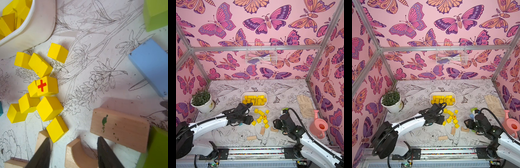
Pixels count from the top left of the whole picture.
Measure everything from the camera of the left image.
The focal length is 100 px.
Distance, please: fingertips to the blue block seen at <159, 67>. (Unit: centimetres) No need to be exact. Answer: About 12 centimetres
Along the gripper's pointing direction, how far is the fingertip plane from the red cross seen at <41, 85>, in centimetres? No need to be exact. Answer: About 10 centimetres
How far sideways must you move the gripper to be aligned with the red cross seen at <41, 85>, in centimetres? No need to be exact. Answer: Left: 6 centimetres
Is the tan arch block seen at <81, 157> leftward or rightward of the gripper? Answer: Right
